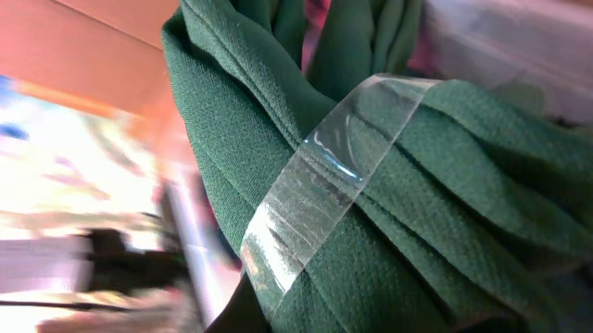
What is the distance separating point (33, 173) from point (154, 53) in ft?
1.74

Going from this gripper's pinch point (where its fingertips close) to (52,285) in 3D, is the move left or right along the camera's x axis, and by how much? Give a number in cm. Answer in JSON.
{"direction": "left", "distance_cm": 30.0}

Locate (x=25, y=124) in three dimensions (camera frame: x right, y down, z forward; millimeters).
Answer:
(-722, -110, 801)

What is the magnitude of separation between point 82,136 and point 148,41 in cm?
36.4

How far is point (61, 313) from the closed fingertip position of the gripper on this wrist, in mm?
440

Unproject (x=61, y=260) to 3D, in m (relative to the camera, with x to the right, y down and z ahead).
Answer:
(-0.310, 0.127, 0.397)

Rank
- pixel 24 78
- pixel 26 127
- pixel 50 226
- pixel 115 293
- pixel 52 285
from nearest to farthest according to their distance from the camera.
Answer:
pixel 52 285
pixel 115 293
pixel 24 78
pixel 26 127
pixel 50 226

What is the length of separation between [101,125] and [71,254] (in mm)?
600

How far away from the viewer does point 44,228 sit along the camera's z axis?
93.8 cm

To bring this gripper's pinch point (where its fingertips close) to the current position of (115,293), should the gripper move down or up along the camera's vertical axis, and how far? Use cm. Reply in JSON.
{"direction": "down", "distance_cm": 14.4}

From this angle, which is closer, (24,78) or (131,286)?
(131,286)

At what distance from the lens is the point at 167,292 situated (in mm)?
459

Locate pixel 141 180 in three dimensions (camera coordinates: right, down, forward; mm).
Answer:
(-539, 55, 1058)

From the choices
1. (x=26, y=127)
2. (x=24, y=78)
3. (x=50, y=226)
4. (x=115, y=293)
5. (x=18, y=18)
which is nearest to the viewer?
(x=115, y=293)

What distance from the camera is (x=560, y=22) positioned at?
0.748ft

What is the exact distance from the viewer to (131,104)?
2.810 feet

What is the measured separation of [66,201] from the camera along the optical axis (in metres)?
0.99

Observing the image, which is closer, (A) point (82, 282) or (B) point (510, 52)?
(B) point (510, 52)

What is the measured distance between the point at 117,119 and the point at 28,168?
0.967 ft

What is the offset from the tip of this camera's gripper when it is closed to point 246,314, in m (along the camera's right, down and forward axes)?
(-0.009, -0.006, -0.037)

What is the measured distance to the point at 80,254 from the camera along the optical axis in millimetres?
415

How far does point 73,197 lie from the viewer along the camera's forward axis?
3.267 feet

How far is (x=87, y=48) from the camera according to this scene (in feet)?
2.37

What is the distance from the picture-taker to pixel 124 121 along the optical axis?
910 mm

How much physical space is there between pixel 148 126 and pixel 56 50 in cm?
26.2

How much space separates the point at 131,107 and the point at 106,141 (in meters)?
0.16

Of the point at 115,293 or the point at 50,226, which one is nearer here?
the point at 115,293
